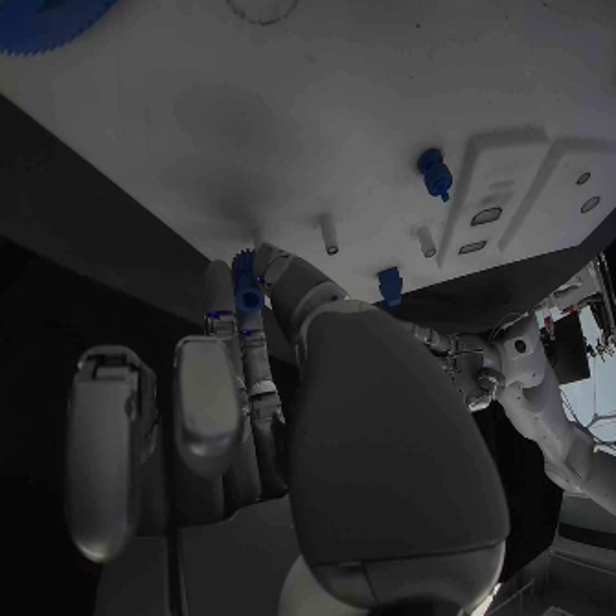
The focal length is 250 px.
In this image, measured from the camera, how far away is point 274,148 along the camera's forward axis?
0.101 m

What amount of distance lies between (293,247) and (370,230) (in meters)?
0.053

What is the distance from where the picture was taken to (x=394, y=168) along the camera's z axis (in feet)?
0.394

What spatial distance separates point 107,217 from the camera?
10.3 centimetres

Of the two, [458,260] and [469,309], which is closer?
[458,260]

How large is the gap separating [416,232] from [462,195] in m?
0.045

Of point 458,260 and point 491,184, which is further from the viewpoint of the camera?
point 458,260

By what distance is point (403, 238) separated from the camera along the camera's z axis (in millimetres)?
176

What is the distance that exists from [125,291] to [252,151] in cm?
13.9

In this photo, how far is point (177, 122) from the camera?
0.258ft

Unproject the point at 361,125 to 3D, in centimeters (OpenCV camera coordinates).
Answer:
(2.3, -6.4, 9.8)

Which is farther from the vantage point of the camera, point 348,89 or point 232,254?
point 232,254

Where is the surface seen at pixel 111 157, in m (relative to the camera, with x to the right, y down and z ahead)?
(-0.081, -0.054, 0.078)

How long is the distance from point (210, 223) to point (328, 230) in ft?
0.219

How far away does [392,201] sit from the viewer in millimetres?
142

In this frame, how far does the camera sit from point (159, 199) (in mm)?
105

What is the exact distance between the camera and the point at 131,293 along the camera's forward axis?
6.51 inches

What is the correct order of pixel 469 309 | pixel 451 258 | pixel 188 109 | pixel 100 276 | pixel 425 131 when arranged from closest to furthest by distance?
pixel 188 109
pixel 425 131
pixel 100 276
pixel 451 258
pixel 469 309

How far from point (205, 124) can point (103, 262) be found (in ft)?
0.355

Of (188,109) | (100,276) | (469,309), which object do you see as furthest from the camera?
(469,309)

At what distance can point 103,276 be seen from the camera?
0.140m

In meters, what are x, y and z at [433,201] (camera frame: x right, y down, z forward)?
(0.080, -0.057, 0.144)

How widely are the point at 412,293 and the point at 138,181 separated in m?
0.275
